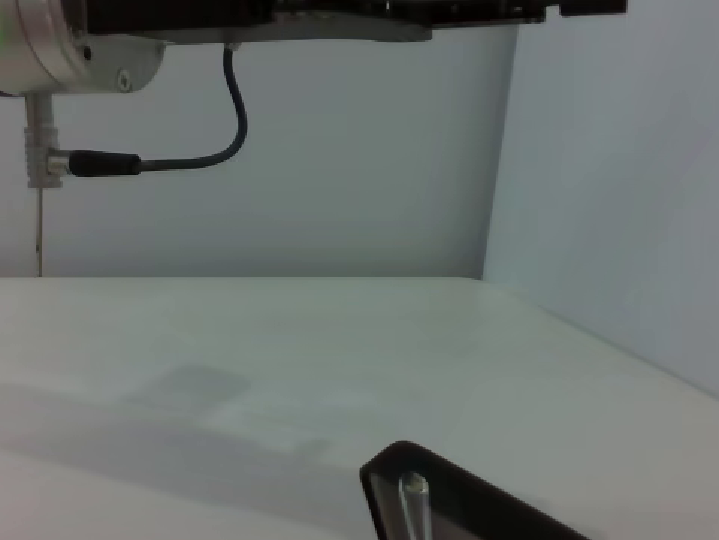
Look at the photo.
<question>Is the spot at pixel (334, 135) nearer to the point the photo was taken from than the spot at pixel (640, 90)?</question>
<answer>no</answer>
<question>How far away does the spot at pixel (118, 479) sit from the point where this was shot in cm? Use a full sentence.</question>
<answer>The estimated depth of the spot at pixel (118, 479) from the camera is 36 cm.</answer>
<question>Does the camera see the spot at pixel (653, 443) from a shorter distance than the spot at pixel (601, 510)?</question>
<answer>no</answer>
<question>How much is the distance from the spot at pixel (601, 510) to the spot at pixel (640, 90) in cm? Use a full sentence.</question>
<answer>The segment joining the spot at pixel (601, 510) and the spot at pixel (640, 90) has a length of 31 cm.</answer>
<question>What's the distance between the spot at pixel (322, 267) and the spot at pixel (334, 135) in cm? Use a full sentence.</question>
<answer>Taking depth into account, the spot at pixel (322, 267) and the spot at pixel (334, 135) are 11 cm apart.</answer>
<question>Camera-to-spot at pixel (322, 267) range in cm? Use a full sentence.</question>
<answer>The distance between the camera and the spot at pixel (322, 267) comes out to 72 cm.</answer>
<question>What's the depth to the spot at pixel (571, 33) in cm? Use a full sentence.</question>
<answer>The spot at pixel (571, 33) sits 66 cm from the camera.</answer>
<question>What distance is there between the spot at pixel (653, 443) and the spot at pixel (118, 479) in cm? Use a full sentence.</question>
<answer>Going straight from the spot at pixel (653, 443) to the spot at pixel (118, 479) covers 27 cm.</answer>
